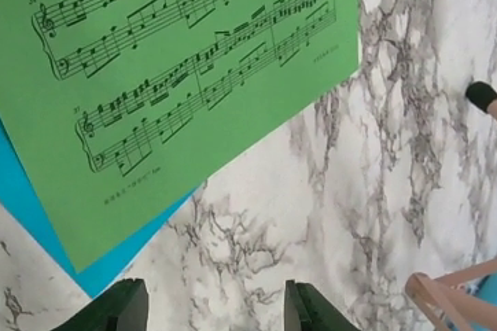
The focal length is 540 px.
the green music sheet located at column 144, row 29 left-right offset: left: 3cm
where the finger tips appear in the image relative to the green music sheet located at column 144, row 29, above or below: below
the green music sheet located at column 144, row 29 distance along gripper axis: 11cm
